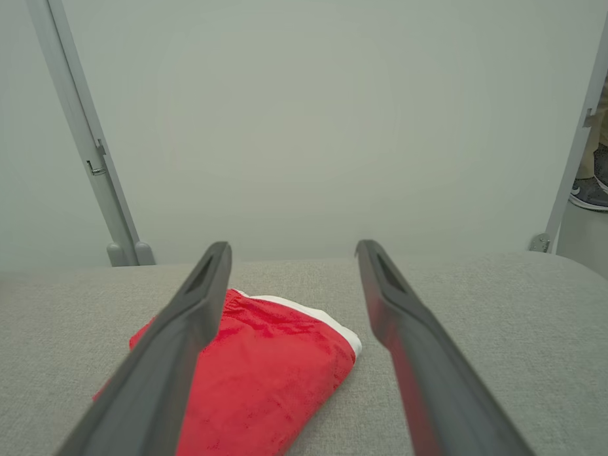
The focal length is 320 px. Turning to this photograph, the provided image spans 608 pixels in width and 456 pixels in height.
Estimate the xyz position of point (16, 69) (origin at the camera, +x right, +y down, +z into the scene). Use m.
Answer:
(-0.557, -0.310, 0.574)

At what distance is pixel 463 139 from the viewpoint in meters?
0.61

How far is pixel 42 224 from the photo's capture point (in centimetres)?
73.5

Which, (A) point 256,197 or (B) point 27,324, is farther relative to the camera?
(A) point 256,197

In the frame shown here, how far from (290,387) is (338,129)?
49.7cm

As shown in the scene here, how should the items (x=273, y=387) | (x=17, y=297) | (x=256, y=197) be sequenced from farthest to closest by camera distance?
1. (x=256, y=197)
2. (x=17, y=297)
3. (x=273, y=387)

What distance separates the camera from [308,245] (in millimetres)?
736

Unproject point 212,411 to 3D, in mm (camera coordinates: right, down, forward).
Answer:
(-56, 112, 195)

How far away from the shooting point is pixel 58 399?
0.25 metres

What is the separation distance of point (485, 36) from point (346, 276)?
46.1 centimetres

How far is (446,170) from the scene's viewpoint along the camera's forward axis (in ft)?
2.09

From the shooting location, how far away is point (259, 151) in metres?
0.64

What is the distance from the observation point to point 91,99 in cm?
60.7

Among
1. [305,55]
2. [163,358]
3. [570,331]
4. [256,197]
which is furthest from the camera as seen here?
[256,197]

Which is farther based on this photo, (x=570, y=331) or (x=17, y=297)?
(x=17, y=297)

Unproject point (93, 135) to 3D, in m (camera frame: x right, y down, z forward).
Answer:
(-0.437, -0.192, 0.642)

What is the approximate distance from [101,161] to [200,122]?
0.808 feet

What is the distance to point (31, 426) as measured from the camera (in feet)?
0.75

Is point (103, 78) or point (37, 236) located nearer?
point (103, 78)

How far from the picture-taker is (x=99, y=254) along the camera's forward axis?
773mm

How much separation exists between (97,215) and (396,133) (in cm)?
67.5

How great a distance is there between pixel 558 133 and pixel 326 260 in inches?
19.74

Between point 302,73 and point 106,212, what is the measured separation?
1.741ft
